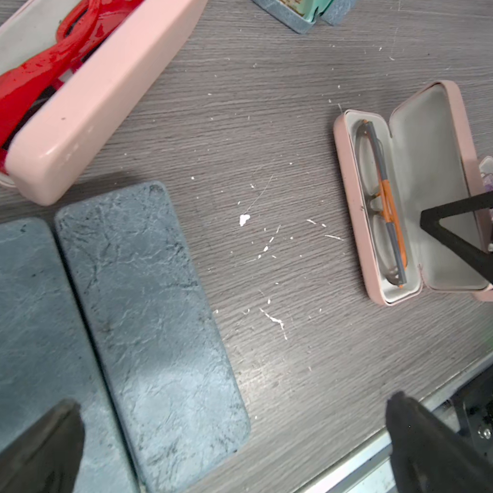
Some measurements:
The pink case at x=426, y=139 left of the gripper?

no

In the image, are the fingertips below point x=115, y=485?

no

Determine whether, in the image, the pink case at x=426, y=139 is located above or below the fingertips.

above

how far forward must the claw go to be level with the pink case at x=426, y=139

22.1 centimetres

